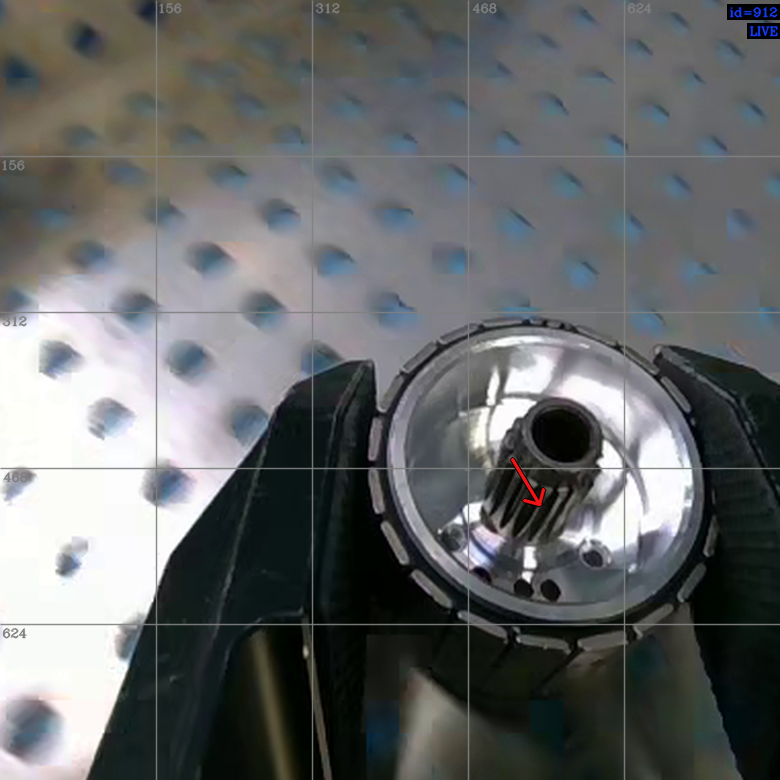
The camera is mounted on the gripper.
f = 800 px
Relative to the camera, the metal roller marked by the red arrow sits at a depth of 83 mm.
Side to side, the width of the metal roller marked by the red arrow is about 34 mm.
